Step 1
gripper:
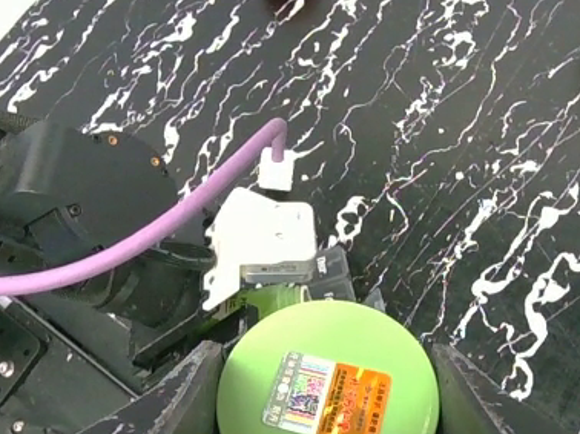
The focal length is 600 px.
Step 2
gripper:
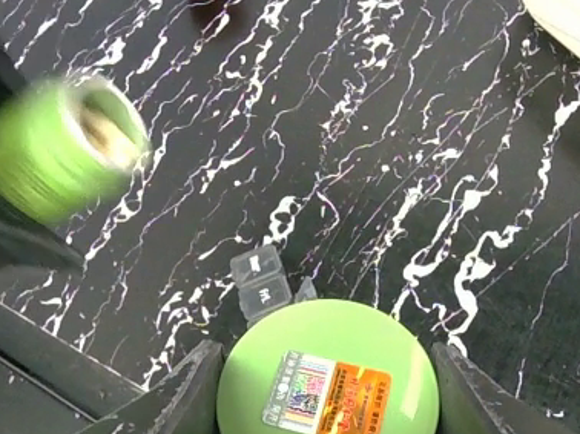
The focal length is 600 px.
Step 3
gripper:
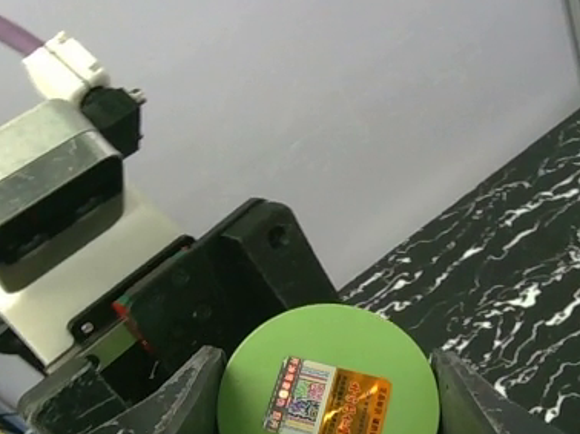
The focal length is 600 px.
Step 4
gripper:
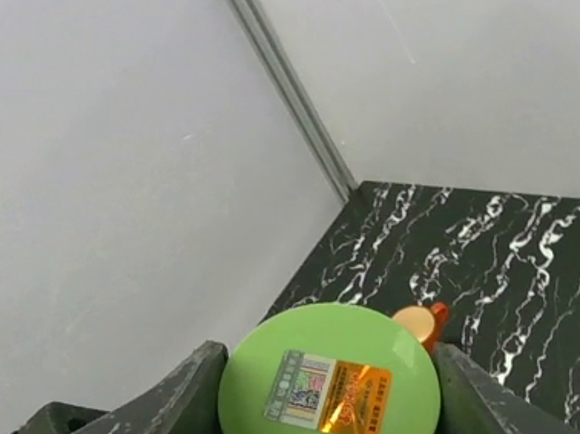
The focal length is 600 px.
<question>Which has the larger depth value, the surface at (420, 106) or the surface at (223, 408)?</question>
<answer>the surface at (420, 106)</answer>
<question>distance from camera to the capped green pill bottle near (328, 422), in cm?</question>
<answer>12.0 cm</answer>
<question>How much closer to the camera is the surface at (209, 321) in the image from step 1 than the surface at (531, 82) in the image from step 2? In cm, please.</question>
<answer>15.7 cm</answer>
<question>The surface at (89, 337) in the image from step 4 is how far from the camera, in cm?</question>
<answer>78.9 cm</answer>
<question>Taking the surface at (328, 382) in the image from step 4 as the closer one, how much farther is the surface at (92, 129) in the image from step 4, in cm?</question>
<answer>64.1 cm</answer>
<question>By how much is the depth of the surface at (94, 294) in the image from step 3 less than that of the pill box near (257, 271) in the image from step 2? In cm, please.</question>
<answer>29.2 cm</answer>
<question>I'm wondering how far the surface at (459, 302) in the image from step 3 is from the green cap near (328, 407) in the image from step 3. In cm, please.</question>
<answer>67.5 cm</answer>
